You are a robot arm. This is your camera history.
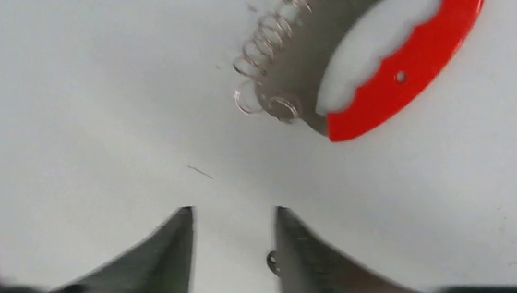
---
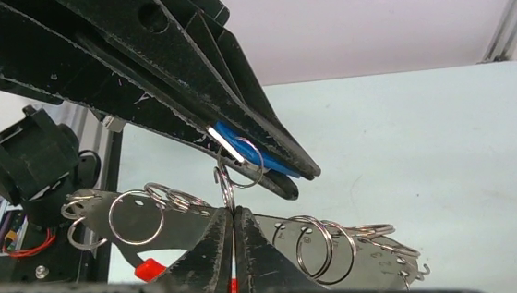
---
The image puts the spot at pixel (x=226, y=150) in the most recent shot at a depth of fourteen centimetres.
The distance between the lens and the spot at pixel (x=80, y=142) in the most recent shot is fifty-eight centimetres.
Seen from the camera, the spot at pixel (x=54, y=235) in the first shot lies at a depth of forty-seven centimetres.
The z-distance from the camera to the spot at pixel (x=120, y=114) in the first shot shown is thirty-five centimetres.
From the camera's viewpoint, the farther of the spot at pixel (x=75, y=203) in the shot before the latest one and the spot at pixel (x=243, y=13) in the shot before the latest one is the spot at pixel (x=75, y=203) in the shot before the latest one.
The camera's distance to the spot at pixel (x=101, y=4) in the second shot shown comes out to eleven centimetres.
